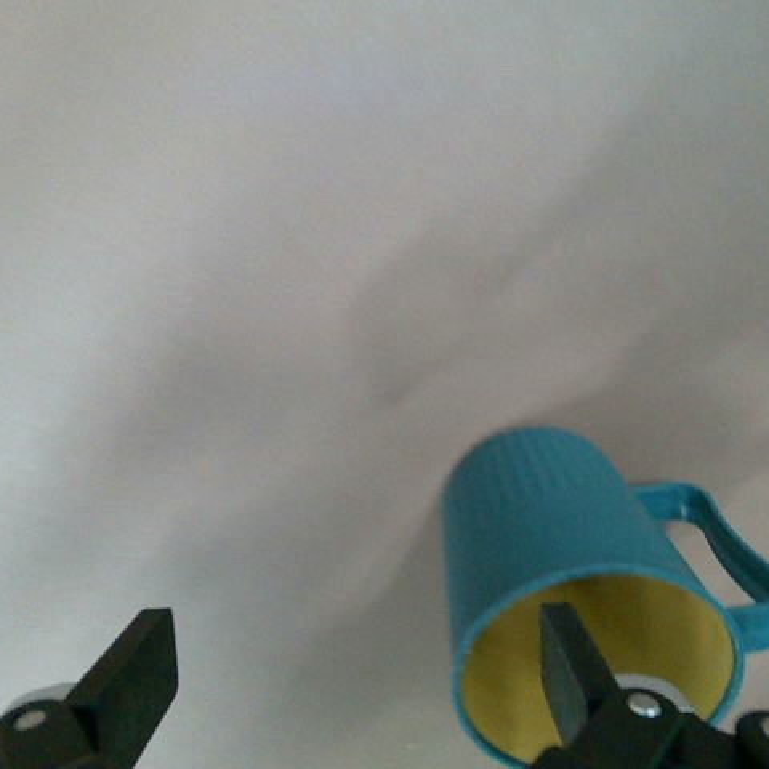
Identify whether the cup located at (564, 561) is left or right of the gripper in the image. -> Should be right.
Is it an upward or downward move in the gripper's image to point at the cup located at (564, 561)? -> Needs to go up.
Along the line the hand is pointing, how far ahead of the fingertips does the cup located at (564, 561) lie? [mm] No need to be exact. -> 8 millimetres in the pointing direction.
